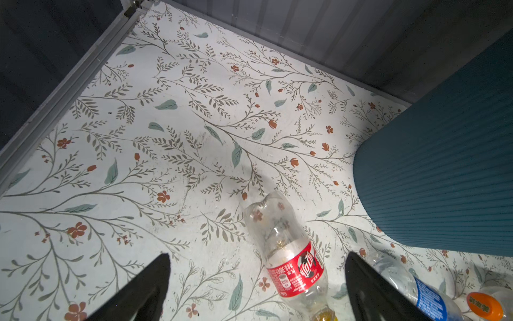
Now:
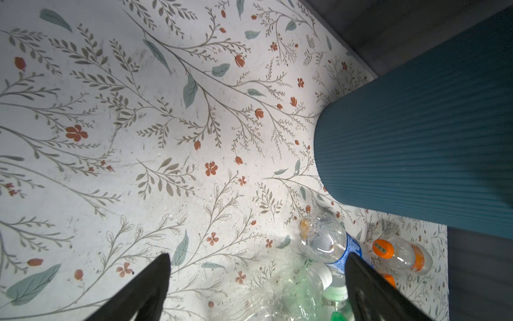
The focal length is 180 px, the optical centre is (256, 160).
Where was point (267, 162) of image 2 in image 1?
[308, 205]
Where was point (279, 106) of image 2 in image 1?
[312, 153]
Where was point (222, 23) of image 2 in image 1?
[256, 101]
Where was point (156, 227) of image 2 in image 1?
[216, 271]
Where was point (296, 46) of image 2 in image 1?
[320, 101]
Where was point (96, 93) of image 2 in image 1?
[175, 167]
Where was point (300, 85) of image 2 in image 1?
[330, 131]
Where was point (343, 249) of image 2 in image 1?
[415, 298]
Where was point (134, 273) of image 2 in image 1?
[199, 315]
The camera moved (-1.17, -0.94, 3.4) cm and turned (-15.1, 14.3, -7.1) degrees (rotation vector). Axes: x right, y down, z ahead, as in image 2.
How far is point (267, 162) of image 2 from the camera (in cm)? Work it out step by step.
Same point in image 1: (308, 205)
Lens distortion: small
Without the rotation = (308, 205) rotated by (15.1, -14.3, 7.1) degrees = (258, 159)
Parallax in x = 258 - 267 = -9 px, too small to triangulate
Depth by eye ≈ 26.6 cm
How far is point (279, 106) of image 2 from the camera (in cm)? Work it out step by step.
Same point in image 1: (312, 153)
Lens distortion: small
Without the rotation = (312, 153) rotated by (15.1, -14.3, 7.1) degrees = (270, 110)
Parallax in x = 270 - 279 = -9 px, too small to triangulate
Depth by eye ≈ 28.7 cm
